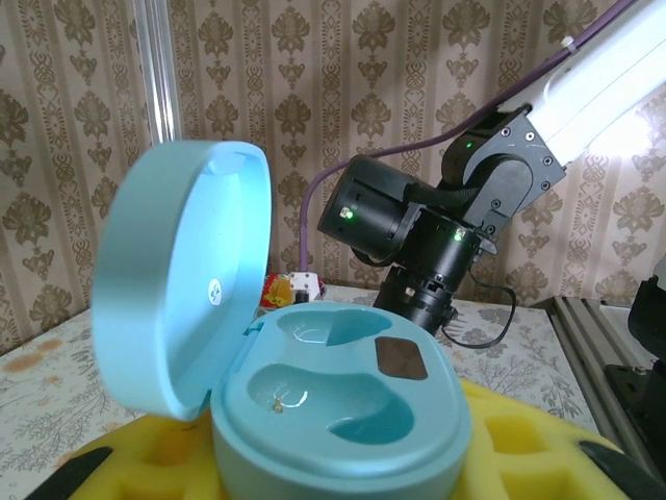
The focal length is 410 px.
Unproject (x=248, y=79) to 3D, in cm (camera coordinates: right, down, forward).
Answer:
(-15.8, -30.4, 72.0)

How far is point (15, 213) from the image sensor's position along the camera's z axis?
0.539 m

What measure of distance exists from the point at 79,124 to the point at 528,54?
69.2 cm

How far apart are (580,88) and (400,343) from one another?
279 millimetres

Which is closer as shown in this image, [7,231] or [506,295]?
[7,231]

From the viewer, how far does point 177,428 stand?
0.068m

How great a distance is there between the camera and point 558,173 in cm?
28.4

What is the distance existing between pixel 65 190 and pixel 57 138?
7.6cm

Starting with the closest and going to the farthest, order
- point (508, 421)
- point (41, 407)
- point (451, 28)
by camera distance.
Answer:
1. point (508, 421)
2. point (41, 407)
3. point (451, 28)

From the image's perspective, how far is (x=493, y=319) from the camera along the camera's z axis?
0.616 metres

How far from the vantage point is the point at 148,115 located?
756 mm

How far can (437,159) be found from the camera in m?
0.672

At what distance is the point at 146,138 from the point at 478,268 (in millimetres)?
656

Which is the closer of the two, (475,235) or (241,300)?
(241,300)

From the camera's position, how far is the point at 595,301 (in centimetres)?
66.6

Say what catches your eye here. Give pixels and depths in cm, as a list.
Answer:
- teal charging case (343, 402): 6.3 cm

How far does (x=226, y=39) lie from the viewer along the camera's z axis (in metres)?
0.707

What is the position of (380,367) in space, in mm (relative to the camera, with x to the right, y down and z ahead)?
(7, 20, 68)
